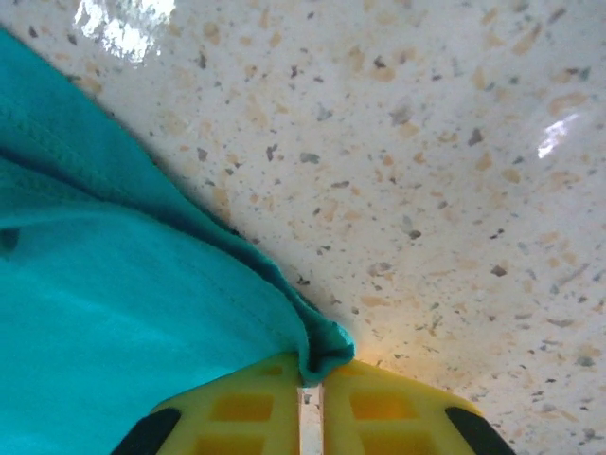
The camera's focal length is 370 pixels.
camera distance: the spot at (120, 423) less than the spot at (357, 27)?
no
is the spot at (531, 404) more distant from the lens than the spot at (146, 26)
yes
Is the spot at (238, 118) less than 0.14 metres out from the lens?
yes
